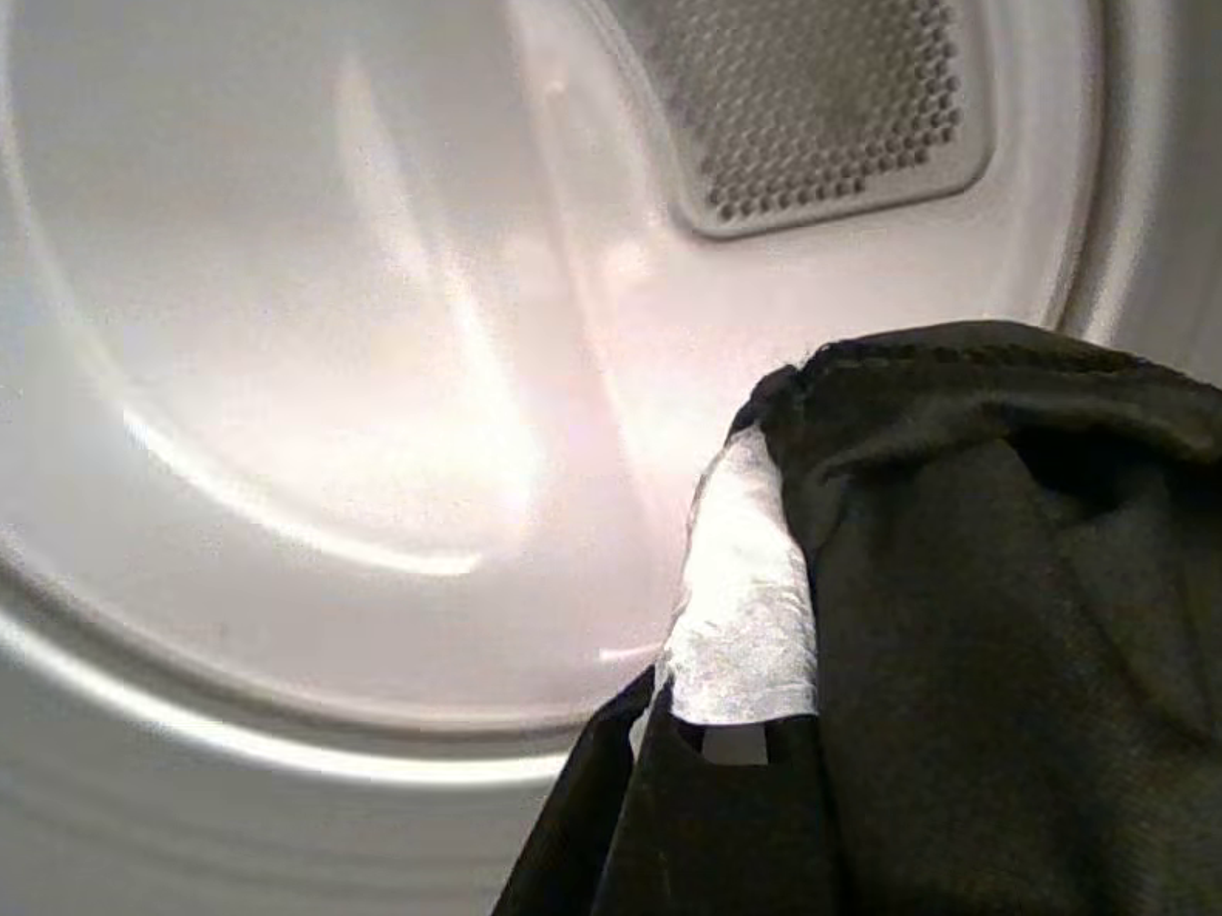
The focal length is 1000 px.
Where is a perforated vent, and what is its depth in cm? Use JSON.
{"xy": [794, 70], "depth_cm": 50.3}
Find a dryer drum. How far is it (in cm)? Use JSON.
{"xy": [238, 396], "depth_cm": 52.7}
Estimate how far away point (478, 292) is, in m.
0.531
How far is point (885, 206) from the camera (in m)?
0.537
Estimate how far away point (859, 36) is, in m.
0.498
